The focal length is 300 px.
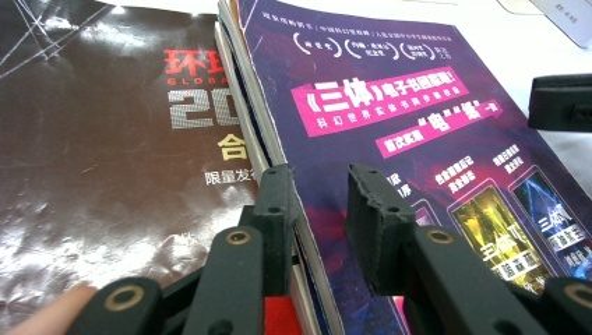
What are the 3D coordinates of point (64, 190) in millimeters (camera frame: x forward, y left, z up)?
(109, 84, -8)

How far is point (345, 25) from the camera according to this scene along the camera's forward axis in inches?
6.96

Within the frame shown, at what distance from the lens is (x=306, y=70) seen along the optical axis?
0.140m

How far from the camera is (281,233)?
0.073 m

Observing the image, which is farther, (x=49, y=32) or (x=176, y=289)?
(x=49, y=32)

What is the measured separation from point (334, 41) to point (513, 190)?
4.85 inches

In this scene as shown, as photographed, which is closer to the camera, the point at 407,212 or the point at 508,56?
the point at 407,212

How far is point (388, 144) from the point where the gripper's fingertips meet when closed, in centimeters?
4.2

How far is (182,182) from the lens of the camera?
12.4 centimetres

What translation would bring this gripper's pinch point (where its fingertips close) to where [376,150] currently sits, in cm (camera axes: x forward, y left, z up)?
(1.4, -2.4, 1.5)

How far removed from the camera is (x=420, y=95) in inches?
6.73

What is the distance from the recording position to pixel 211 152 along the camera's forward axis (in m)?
0.133

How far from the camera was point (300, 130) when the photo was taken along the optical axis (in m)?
0.113

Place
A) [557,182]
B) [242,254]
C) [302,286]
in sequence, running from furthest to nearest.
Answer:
[557,182] → [302,286] → [242,254]

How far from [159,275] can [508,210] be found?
0.155 meters

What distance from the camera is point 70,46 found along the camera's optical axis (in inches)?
5.41

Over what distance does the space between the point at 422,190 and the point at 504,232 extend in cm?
4.4

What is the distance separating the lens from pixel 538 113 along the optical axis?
0.172m

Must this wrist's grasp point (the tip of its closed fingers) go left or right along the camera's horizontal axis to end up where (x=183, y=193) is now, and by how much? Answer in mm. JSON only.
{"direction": "left", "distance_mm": 55}

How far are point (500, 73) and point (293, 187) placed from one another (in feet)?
0.786

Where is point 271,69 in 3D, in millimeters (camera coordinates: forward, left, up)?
(128, 10, 42)

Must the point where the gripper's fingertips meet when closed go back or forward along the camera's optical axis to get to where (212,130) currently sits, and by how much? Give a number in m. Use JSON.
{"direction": "forward", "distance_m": 0.025}

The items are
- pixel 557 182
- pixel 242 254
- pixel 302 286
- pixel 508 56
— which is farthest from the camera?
pixel 508 56

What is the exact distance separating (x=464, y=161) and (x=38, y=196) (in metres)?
0.184

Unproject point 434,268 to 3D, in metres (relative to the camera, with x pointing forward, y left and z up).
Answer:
(0.059, -0.027, -0.020)

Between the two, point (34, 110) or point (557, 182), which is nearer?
point (34, 110)

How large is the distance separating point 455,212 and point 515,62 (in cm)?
21.7
